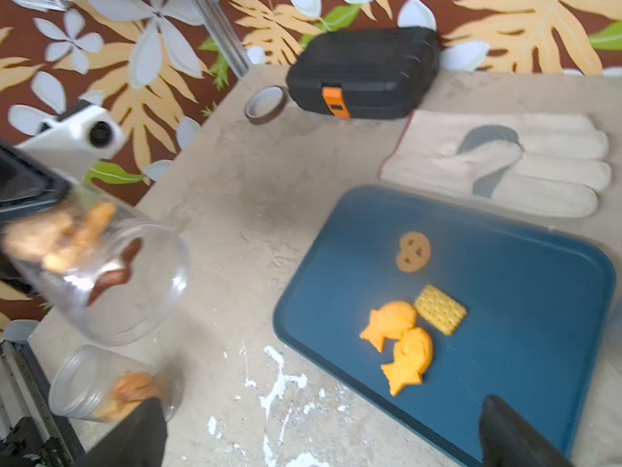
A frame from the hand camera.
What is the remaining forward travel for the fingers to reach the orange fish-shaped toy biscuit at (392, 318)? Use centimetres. Around 22.3 centimetres
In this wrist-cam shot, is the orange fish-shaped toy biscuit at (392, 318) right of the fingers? Yes
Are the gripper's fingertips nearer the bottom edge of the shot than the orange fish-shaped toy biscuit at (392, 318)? Yes
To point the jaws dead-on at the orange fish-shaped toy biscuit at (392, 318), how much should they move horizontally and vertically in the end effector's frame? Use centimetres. Right 7.4 centimetres, down 16.6 centimetres
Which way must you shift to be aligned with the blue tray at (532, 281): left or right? Right
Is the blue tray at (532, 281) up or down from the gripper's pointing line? Down
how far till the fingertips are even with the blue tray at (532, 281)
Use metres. Around 0.223 metres
